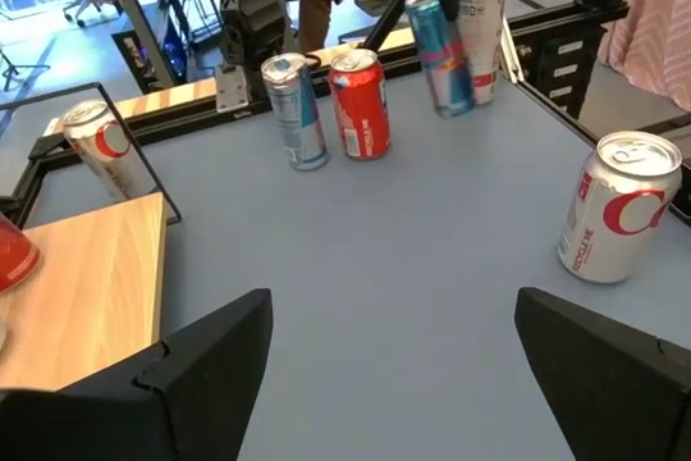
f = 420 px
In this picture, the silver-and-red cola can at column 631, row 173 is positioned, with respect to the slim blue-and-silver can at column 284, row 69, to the right.
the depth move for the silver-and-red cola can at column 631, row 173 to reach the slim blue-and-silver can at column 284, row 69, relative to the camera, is farther
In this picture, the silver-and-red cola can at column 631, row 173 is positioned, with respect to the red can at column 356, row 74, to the right.
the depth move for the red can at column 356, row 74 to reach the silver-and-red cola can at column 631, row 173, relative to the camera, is closer
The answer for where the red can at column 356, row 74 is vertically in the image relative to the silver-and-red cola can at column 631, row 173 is up.
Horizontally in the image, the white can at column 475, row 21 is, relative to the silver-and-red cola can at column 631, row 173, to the left.
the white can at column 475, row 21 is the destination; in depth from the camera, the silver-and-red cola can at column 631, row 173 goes farther
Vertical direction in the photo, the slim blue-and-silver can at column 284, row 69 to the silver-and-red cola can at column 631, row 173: down.
